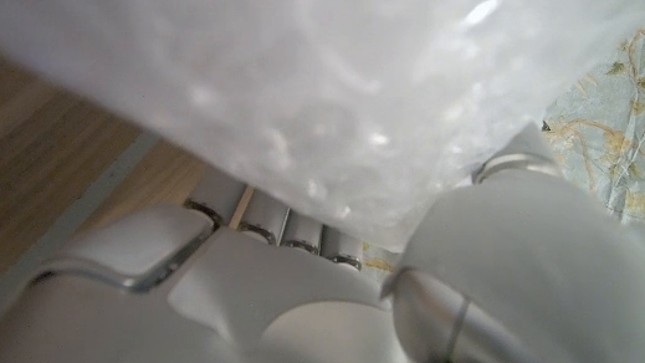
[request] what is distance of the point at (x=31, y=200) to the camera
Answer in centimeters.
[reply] 19.4 centimeters.
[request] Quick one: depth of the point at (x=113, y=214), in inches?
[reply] 10.0 inches.
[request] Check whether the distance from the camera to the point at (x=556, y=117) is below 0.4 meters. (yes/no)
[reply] No.
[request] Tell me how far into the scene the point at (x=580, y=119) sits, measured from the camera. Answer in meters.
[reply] 0.481 meters.
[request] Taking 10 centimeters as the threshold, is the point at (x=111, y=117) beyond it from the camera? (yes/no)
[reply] Yes.
